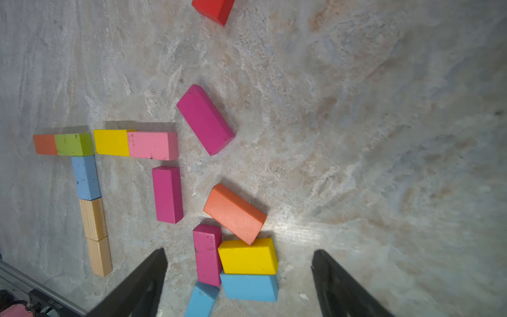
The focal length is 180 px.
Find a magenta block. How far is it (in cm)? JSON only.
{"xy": [206, 233], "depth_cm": 19.6}
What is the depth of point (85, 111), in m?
0.26
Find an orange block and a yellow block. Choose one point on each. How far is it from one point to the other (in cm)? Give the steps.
Orange block: at (236, 215), depth: about 17.7 cm
Yellow block: at (243, 259), depth: about 18.4 cm
Gap in the image plane: about 4.5 cm
Depth gap = 18.4 - 17.7 = 0.7 cm
Total distance = sqrt(gap in the image plane^2 + depth gap^2) = sqrt(4.5^2 + 0.7^2) = 4.6 cm
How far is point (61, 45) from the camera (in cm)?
25.2
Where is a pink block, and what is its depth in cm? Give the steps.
Pixel: (208, 124)
Edge pixels: (185, 93), (223, 147)
Size in the image = sqrt((223 - 185)^2 + (147 - 93)^2) = 66 px
Actual size: about 6.3 cm
Distance = focal length * actual size / size in the image = 180 * 6.3 / 66 = 17.2 cm
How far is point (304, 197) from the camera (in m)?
0.17
